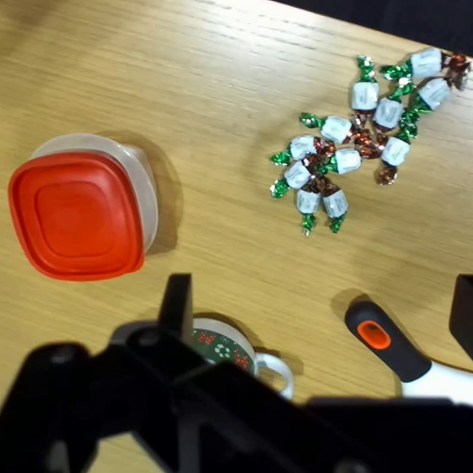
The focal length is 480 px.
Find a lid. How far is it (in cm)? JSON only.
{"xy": [77, 213], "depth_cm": 41.3}
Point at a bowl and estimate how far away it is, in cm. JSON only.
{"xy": [144, 186], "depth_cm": 40.7}
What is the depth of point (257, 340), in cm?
52.9
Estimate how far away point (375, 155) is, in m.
0.423
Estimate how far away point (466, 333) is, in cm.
15.0
